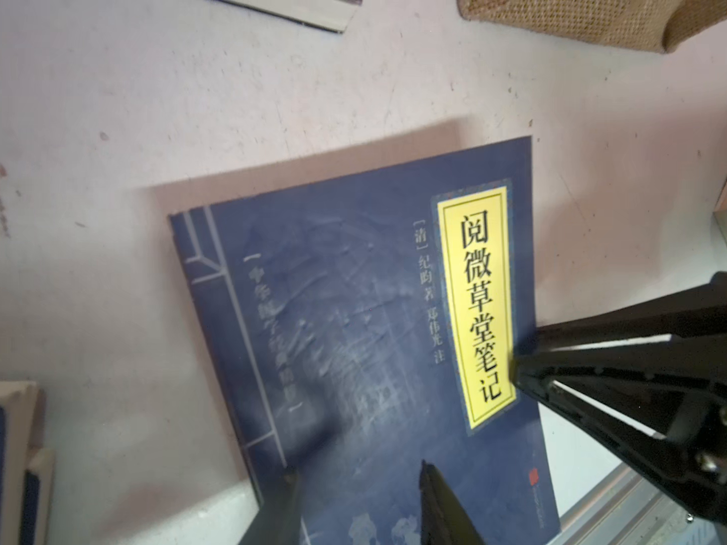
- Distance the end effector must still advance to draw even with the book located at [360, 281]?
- approx. 4.4 centimeters
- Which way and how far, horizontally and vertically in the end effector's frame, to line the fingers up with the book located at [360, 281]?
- right by 0.1 centimeters / up by 4.0 centimeters
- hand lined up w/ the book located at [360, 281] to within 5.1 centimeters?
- yes
